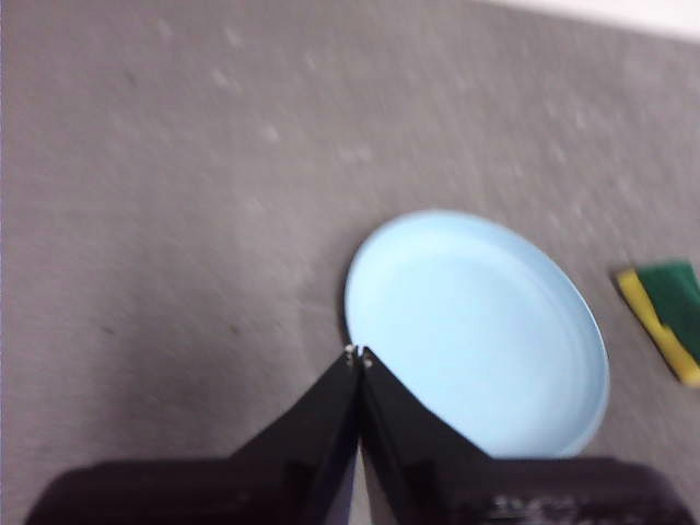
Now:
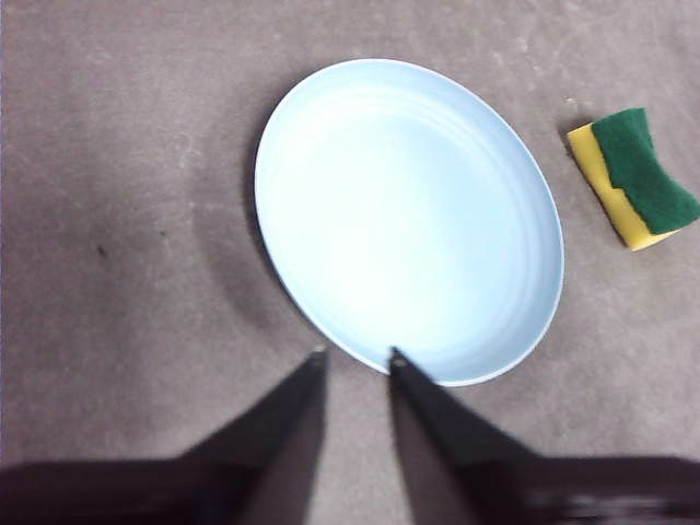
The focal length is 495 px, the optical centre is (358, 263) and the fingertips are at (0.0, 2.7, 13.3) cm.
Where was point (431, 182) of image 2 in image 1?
[490, 307]
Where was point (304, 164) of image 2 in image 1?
[384, 285]
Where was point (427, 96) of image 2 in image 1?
[488, 242]
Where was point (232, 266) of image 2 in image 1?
[323, 352]
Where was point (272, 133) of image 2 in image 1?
[361, 261]
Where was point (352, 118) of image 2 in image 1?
[425, 254]
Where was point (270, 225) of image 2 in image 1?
[355, 326]
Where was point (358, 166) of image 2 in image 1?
[427, 290]
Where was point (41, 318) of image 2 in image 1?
[185, 370]
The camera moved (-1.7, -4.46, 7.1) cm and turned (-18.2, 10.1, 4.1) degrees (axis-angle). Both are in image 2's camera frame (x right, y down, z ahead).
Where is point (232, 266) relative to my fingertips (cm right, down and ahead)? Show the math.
In image 1: (323, 352)
Lens distortion: small
Corrected for the turn = (323, 352) rotated by (18.2, -10.1, -4.1) degrees = (234, 199)
Parallax in y = 199 - 266 = -67 px
Pixels from centre = 199 - 263 = -64 px
Depth = (focal length × move down - pixels from centre × move ahead) / parallax = (495 × (-4.46) - (-64) × 7.1) / (-67) = (-2207.7 - (-454.4)) / (-67) = -1753.3 / (-67) = 26.2 cm
Right of the camera = (x - centre x) × depth / focal length = (232 - 358) × 26.2 / 495 = -6.7 cm
Down from the camera = (y - centre y) × depth / focal length = (266 - 263) × 26.2 / 495 = 0.2 cm
Offset = (right, down, depth) - fingertips = (-6.7, 0.2, 26.2) - (0.0, 2.7, 13.3) = (-6.7, -2.5, 12.9) cm
Between the fingers? no
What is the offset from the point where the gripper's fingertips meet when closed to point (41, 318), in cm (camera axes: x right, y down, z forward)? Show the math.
In image 1: (185, 370)
Lens distortion: small
Corrected for the turn = (185, 370) rotated by (18.2, -10.1, -4.1) degrees = (87, 229)
Parallax in y = 229 - 318 = -89 px
Pixels from centre = 229 - 263 = -34 px
Depth = (focal length × move down - pixels from centre × move ahead) / parallax = (495 × (-4.46) - (-34) × 7.1) / (-89) = (-2207.7 - (-241.4)) / (-89) = -1966.3 / (-89) = 22.1 cm
Right of the camera = (x - centre x) × depth / focal length = (41 - 358) × 22.1 / 495 = -14.2 cm
Down from the camera = (y - centre y) × depth / focal length = (318 - 263) × 22.1 / 495 = 2.5 cm
Offset = (right, down, depth) - fingertips = (-14.2, 2.5, 22.1) - (0.0, 2.7, 13.3) = (-14.2, -0.2, 8.8) cm
Between the fingers? no
